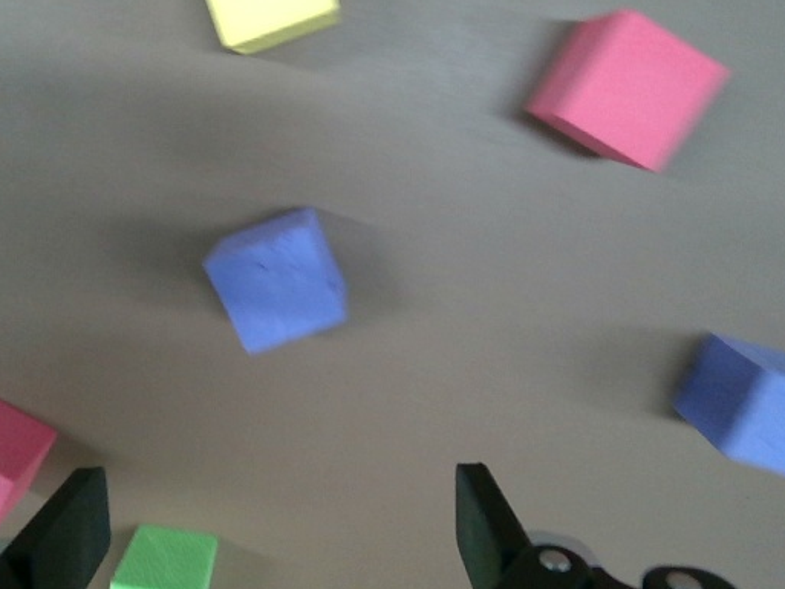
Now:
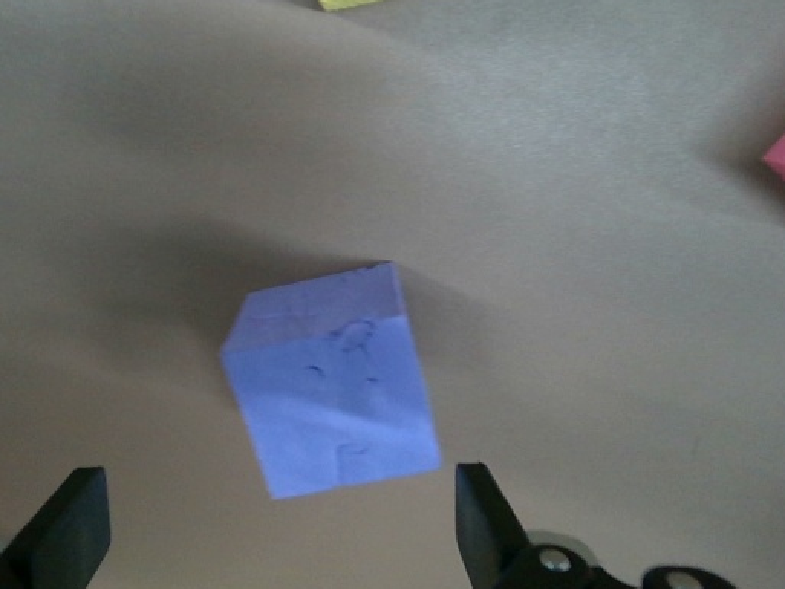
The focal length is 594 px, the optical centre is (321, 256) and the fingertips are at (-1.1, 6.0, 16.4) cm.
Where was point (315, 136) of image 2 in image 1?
[250, 133]
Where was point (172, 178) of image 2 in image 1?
[164, 171]
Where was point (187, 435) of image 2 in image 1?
[194, 344]
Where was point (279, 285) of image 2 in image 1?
[240, 230]
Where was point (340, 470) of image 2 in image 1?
[286, 329]
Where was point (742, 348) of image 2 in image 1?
[541, 231]
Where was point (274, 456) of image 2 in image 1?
[245, 326]
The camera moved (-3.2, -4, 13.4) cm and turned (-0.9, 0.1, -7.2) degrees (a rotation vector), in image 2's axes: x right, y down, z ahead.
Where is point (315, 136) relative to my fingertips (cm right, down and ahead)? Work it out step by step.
In image 1: (250, 133)
Lens distortion: small
With the camera's turn undone = (250, 133) rotated by (0.9, -0.1, 7.2) degrees = (265, 115)
Shift in x = 265 - 315 = -50 px
Pixels from centre = 265 - 321 = -56 px
Depth = (focal length · move right - pixels from centre · move ahead) / shift = (594 · (-3.2) - (-56) · 13.4) / (-50) = (-1900.8 - (-750.4)) / (-50) = -1150.4 / (-50) = 23.0 cm
Right of the camera = (x - centre x) · depth / focal length = (315 - 321) · 23.0 / 594 = -0.2 cm
Down from the camera = (y - centre y) · depth / focal length = (136 - 256) · 23.0 / 594 = -4.6 cm
From the fingertips = (right, down, depth) - fingertips = (-0.2, -4.6, 23.0) - (-1.1, 6.0, 16.4) = (0.9, -10.6, 6.6) cm
Would closing now pinch that exact spot? no
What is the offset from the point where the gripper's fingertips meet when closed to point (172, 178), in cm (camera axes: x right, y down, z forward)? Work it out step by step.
In image 1: (164, 171)
Lens distortion: small
With the camera's turn undone = (164, 171) rotated by (0.9, -0.1, 7.2) degrees = (175, 142)
Shift in y = 142 - 178 = -36 px
Pixels from centre = 142 - 256 = -114 px
Depth = (focal length · move down - pixels from centre · move ahead) / shift = (594 · (-4) - (-114) · 13.4) / (-36) = (-2376 - (-1527.6)) / (-36) = -848.4 / (-36) = 23.6 cm
Right of the camera = (x - centre x) · depth / focal length = (172 - 321) · 23.6 / 594 = -5.9 cm
Down from the camera = (y - centre y) · depth / focal length = (178 - 256) · 23.6 / 594 = -3.1 cm
From the fingertips = (right, down, depth) - fingertips = (-5.9, -3.1, 23.6) - (-1.1, 6.0, 16.4) = (-4.8, -9.1, 7.2) cm
Would closing now pinch that exact spot? no
